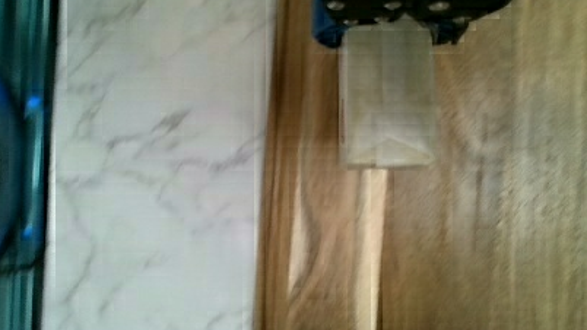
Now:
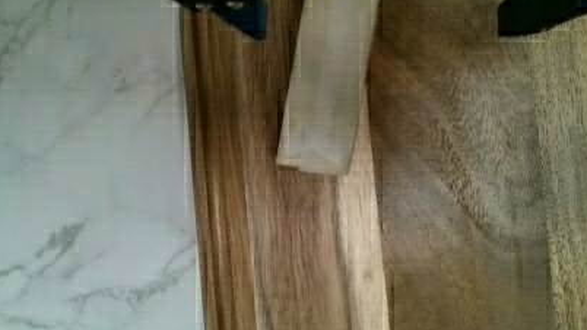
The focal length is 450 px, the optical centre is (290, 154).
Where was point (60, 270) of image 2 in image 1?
[167, 141]
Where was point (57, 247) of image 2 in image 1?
[167, 126]
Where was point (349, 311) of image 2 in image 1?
[362, 189]
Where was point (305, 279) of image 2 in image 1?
[336, 164]
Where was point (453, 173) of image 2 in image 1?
[449, 104]
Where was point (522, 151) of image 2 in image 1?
[498, 95]
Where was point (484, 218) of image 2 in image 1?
[464, 138]
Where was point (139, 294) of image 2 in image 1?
[219, 164]
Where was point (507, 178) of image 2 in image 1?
[484, 114]
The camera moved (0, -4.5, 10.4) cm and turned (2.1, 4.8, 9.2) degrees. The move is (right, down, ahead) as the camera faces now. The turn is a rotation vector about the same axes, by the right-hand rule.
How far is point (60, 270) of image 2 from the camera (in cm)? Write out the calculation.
In image 1: (167, 141)
Lens distortion: small
Corrected for the turn = (167, 141) rotated by (-2.1, -4.8, -9.2) degrees = (126, 181)
Disparity in y = 181 - 270 = -89 px
Pixels from centre = 181 - 154 = 27 px
Depth = (focal length * move down - pixels from centre * move ahead) / disparity = (450 * (-4.5) - 27 * 10.4) / (-89) = (-2025 - 280.8) / (-89) = -2305.8 / (-89) = 25.9 cm
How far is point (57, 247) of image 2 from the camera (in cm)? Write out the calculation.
In image 1: (167, 126)
Lens distortion: small
Corrected for the turn = (167, 126) rotated by (-2.1, -4.8, -9.2) degrees = (124, 166)
Disparity in y = 166 - 247 = -81 px
Pixels from centre = 166 - 154 = 12 px
Depth = (focal length * move down - pixels from centre * move ahead) / disparity = (450 * (-4.5) - 12 * 10.4) / (-81) = (-2025 - 124.8) / (-81) = -2149.8 / (-81) = 26.5 cm
